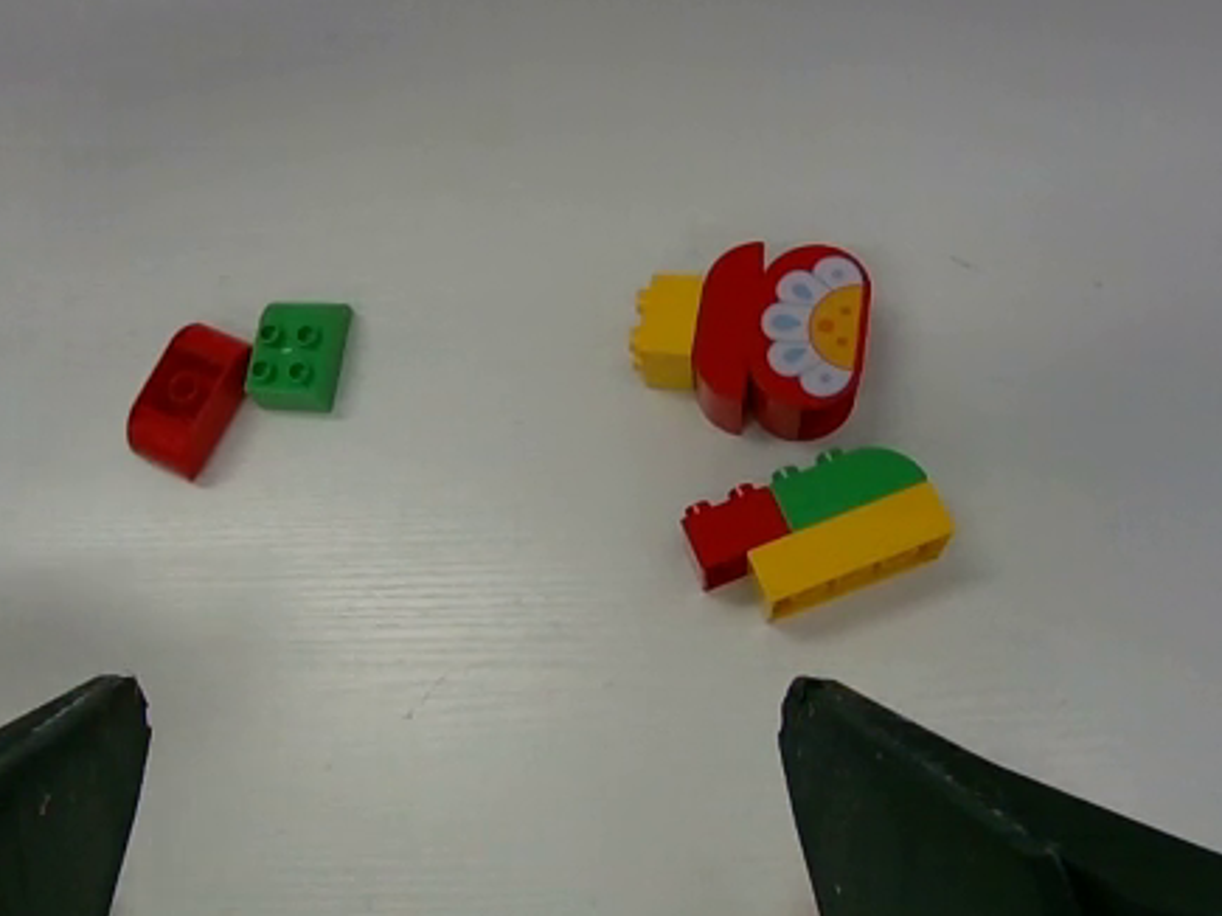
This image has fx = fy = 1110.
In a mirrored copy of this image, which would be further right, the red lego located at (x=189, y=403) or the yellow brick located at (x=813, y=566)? the red lego
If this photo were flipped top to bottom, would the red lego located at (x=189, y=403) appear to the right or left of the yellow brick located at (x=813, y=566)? left
